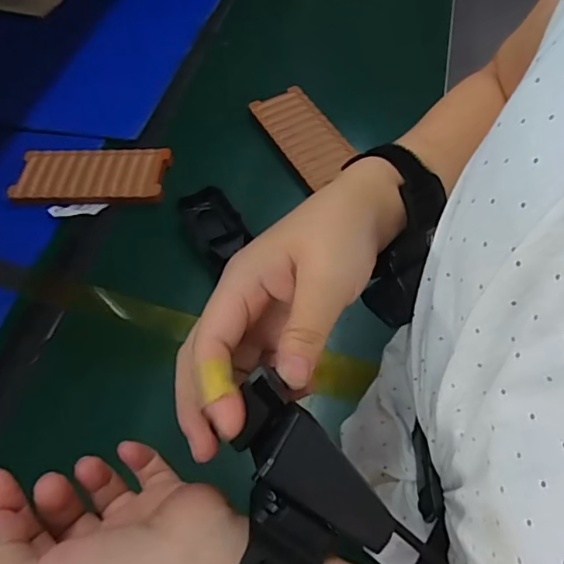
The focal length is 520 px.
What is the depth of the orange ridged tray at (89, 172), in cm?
60.6
